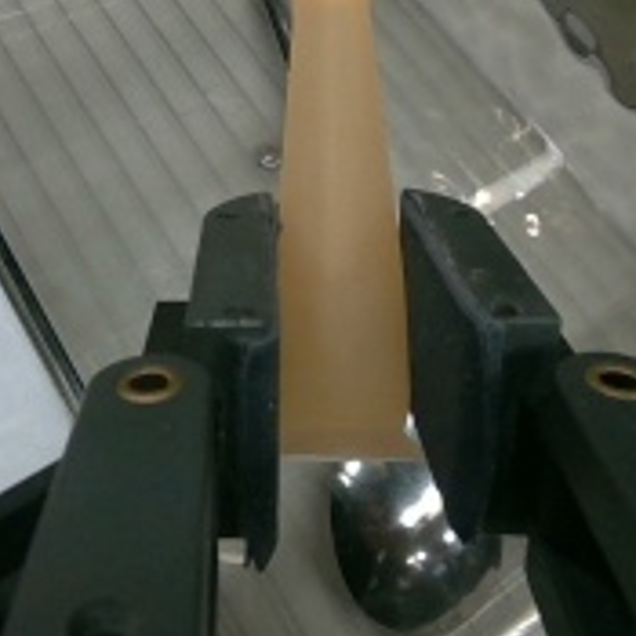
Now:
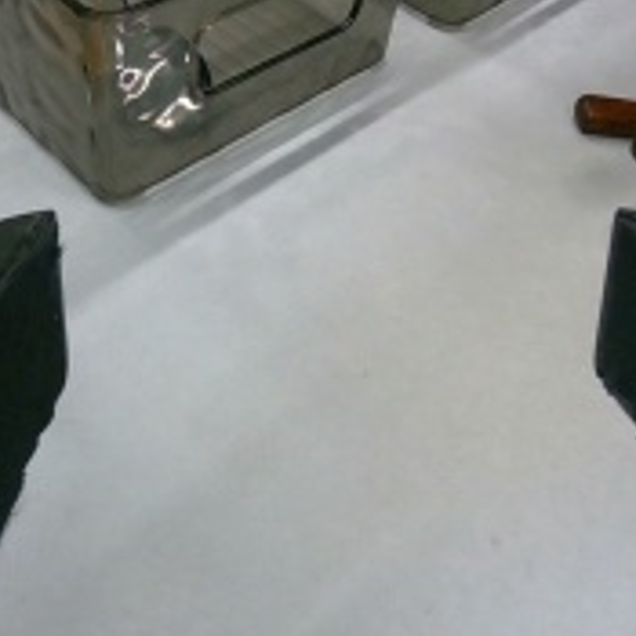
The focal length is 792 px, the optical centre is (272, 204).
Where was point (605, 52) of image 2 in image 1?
out of view
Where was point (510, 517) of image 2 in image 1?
out of view
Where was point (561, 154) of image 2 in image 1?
out of view
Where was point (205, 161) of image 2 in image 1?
out of view
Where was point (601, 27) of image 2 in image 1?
out of view
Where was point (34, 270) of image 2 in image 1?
on the gripper
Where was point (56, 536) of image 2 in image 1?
out of view
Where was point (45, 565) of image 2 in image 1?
out of view
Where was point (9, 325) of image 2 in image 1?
on the gripper
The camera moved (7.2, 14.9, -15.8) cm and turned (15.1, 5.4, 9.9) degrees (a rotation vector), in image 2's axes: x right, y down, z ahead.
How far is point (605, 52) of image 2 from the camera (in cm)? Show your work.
In image 1: out of view, so can't triangulate
Depth by eye ~ 37.0 cm
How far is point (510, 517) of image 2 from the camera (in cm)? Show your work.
In image 1: out of view, so can't triangulate
Depth by eye ~ 20.6 cm
